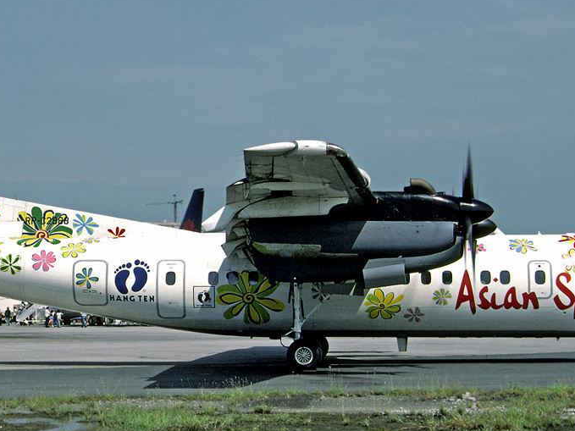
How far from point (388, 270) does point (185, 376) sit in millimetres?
5152

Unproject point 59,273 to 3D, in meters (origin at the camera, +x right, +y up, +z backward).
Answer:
(-5.56, -1.41, -18.84)

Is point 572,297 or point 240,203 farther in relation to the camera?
point 572,297

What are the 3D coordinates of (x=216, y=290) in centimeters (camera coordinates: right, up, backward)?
(-175, -183, -1920)

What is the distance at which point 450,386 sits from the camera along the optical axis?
15147mm

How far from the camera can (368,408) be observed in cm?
1233

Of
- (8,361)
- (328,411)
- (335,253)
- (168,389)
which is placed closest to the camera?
(328,411)

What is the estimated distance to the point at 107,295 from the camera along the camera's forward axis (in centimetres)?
1907

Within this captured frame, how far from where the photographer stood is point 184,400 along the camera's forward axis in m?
12.9

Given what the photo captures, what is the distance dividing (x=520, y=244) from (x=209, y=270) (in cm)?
805

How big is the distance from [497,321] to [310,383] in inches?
239

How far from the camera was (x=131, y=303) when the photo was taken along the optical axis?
1916 cm

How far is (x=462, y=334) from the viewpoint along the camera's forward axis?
20419 millimetres

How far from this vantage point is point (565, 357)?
23.1m

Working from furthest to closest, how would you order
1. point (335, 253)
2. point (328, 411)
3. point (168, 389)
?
point (335, 253)
point (168, 389)
point (328, 411)

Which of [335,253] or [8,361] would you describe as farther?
[8,361]

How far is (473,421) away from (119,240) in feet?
37.7

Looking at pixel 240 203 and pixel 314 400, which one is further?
pixel 240 203

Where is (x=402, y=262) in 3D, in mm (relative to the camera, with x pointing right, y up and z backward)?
(2601, -1065, -18101)

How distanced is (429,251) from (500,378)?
3.03 meters

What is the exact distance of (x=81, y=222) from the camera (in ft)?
65.1

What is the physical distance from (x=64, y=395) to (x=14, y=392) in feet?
4.23

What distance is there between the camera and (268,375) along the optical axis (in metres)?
18.0
